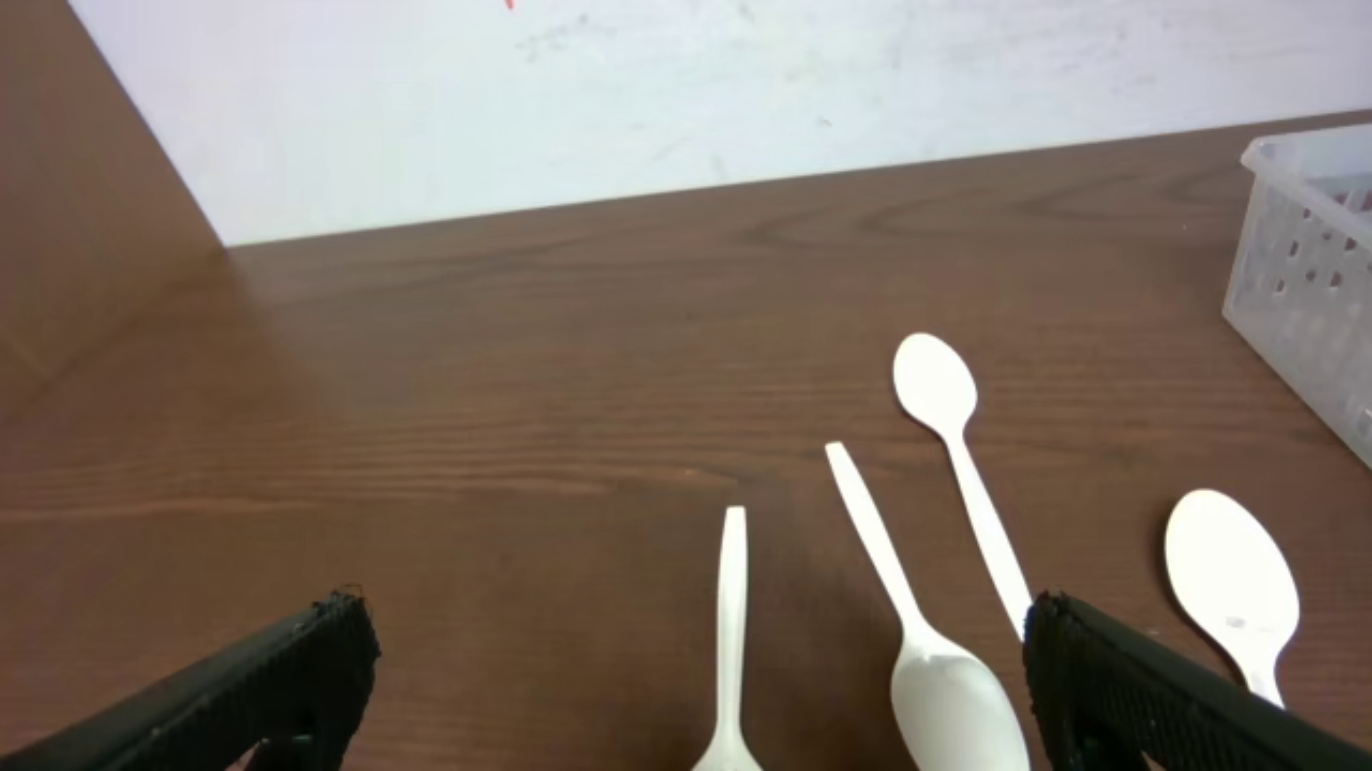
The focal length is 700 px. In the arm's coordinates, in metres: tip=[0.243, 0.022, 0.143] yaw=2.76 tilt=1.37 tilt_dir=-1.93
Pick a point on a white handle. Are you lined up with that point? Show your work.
White handle: pixel (989, 532)
Spot straight below the gripper: below the image
Error right in the image ≈ 0.102 m
Error up in the image ≈ 0.135 m
Image right, in the arm's axes = (cos(yaw), sin(yaw)) = (cos(2.76), sin(2.76)) = (-0.928, 0.372)
Image up, in the arm's axes = (-sin(yaw), cos(yaw)) = (-0.372, -0.928)
Move = error right × image right + error up × image up = 0.102 × (-0.928, 0.372) + 0.135 × (-0.372, -0.928) = (-0.145, -0.087) m
New position = tip + move = (0.243, 0.022) + (-0.145, -0.087) = (0.098, -0.065) m
Length of the move = √((-0.145)² + (-0.087)²) = 0.169 m
Lined up (within 0.02 m)? 0.169 ≥ 0.02, so no
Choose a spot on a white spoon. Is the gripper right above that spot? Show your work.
White spoon: pixel (935, 388)
Spot straight below the gripper: below the image
Error right in the image ≈ 0.103 m
Error up in the image ≈ 0.220 m
Image right, in the arm's axes = (cos(yaw), sin(yaw)) = (cos(2.76), sin(2.76)) = (-0.928, 0.372)
Image up, in the arm's axes = (-sin(yaw), cos(yaw)) = (-0.372, -0.928)
Move = error right × image right + error up × image up = 0.103 × (-0.928, 0.372) + 0.220 × (-0.372, -0.928) = (-0.177, -0.166) m
New position = tip + move = (0.243, 0.022) + (-0.177, -0.166) = (0.066, -0.144) m
Length of the move = √((-0.177)² + (-0.166)²) = 0.243 m
Lined up (within 0.02 m)? 0.243 ≥ 0.02, so no
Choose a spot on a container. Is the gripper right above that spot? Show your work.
Container: pixel (1298, 300)
Spot straight below the gripper: below the image
Error right in the image ≈ 0.254 m
Error up in the image ≈ 0.208 m
Image right, in the arm's axes = (cos(yaw), sin(yaw)) = (cos(2.76), sin(2.76)) = (-0.928, 0.372)
Image up, in the arm's axes = (-sin(yaw), cos(yaw)) = (-0.372, -0.928)
Move = error right × image right + error up × image up = 0.254 × (-0.928, 0.372) + 0.208 × (-0.372, -0.928) = (-0.313, -0.099) m
New position = tip + move = (0.243, 0.022) + (-0.313, -0.099) = (-0.070, -0.077) m
Length of the move = √((-0.313)² + (-0.099)²) = 0.328 m
Lined up (within 0.02 m)? 0.328 ≥ 0.02, so no
